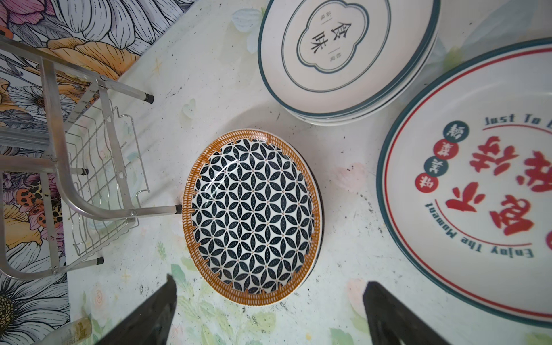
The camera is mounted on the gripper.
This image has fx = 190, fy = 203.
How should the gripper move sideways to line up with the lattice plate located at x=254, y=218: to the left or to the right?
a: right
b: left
b
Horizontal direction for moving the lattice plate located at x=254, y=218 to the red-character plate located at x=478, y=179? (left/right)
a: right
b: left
a
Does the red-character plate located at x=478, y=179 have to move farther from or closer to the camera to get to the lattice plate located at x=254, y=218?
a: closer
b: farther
b
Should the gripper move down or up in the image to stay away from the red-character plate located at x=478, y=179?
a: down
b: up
a
